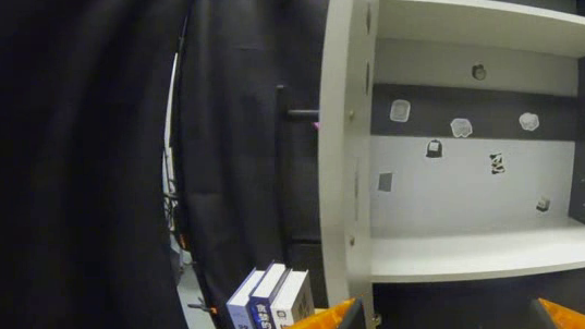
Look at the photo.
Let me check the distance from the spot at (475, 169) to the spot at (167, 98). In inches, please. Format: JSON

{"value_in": 27.8}

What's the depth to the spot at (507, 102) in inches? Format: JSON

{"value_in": 23.9}

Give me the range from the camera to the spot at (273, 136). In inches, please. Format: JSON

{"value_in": 31.9}

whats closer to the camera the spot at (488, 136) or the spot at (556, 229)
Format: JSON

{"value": "spot at (556, 229)"}

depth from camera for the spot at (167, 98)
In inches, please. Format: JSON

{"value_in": 29.9}

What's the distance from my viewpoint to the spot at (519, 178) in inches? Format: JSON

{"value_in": 24.3}

